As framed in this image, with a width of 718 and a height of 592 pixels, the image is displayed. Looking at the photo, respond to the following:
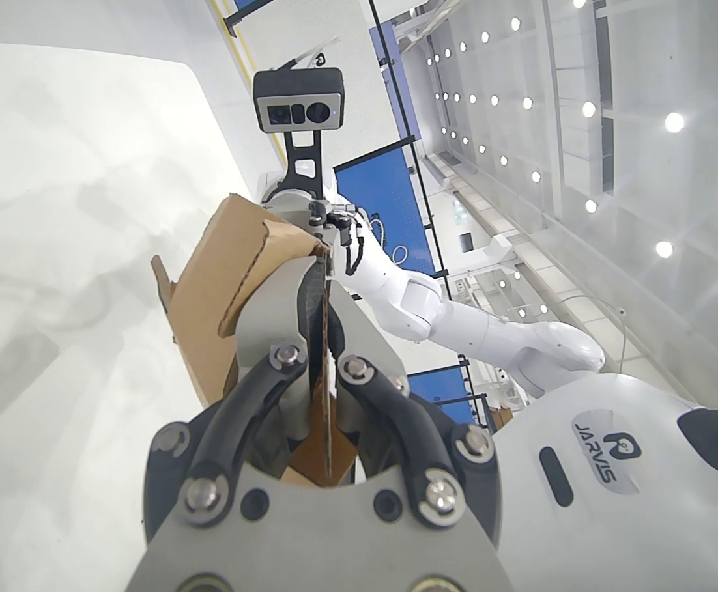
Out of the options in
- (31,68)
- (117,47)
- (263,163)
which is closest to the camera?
(31,68)

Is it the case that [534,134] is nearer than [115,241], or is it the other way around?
[115,241]

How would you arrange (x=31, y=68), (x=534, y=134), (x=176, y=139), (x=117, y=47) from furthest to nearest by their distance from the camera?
(x=534, y=134), (x=117, y=47), (x=176, y=139), (x=31, y=68)

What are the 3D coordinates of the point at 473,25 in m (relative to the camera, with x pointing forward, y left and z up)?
(5.326, -2.057, 4.769)

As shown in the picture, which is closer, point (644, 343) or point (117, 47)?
point (117, 47)

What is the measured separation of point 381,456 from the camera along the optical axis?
8.2cm

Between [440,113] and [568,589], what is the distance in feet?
24.828

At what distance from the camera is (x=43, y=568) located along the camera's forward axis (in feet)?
0.593

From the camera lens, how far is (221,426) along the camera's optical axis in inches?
2.69

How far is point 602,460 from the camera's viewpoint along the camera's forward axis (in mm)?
350

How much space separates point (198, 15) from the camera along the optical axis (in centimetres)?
189.9

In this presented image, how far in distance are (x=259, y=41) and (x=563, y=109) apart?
4220mm

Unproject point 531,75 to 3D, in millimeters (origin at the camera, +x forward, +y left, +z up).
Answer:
(4651, -2599, 3299)

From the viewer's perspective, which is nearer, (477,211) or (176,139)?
(176,139)

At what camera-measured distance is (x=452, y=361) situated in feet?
12.546

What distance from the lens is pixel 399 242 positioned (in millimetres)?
3276

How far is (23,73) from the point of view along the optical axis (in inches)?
9.16

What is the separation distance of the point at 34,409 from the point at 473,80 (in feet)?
24.544

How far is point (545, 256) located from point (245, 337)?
654.1 cm

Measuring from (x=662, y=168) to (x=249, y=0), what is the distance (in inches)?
174.17

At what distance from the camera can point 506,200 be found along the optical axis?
6237 millimetres

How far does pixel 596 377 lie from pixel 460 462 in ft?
1.696

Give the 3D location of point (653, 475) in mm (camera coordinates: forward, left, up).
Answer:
(324, -300, -182)
